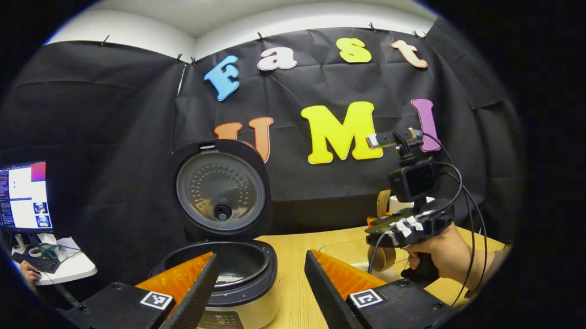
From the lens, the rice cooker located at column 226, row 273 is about 30.0 cm away.
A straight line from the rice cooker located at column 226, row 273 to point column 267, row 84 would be 95.0 cm long.
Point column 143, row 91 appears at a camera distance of 68.7 cm.
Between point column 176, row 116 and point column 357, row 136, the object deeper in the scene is point column 176, row 116.
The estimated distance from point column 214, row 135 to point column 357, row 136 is 70.1 cm.
